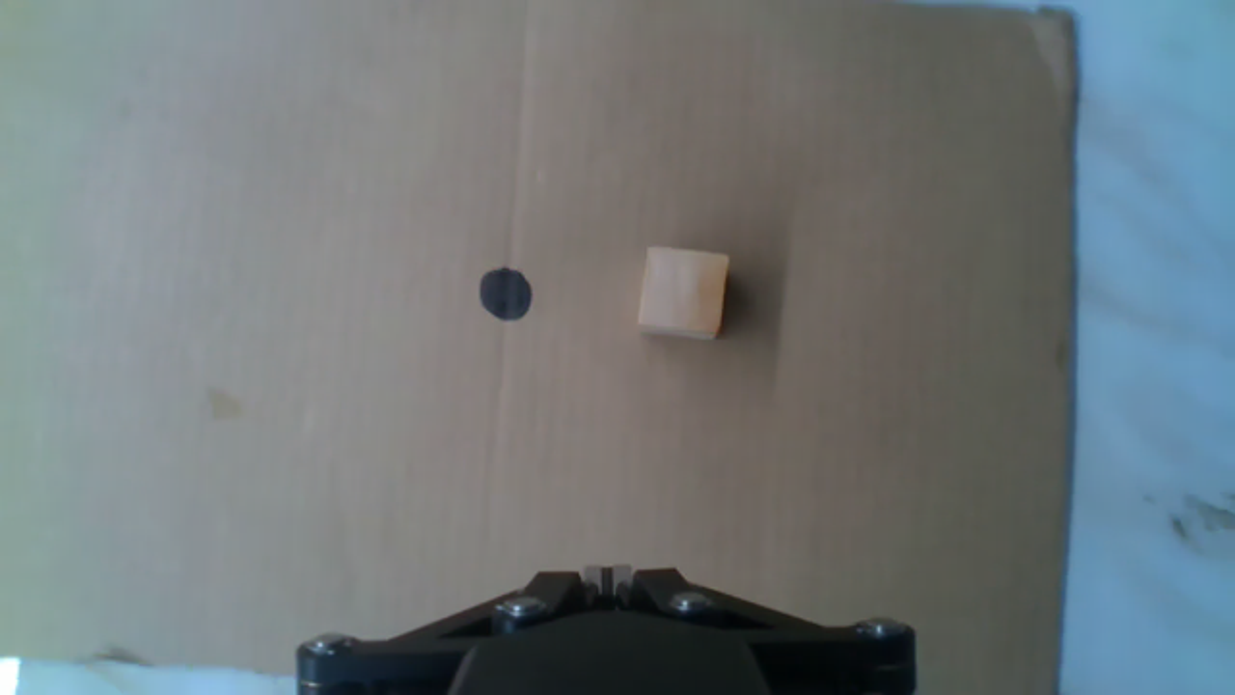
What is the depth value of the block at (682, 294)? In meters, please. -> ~0.32 m
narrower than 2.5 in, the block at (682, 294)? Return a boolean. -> True
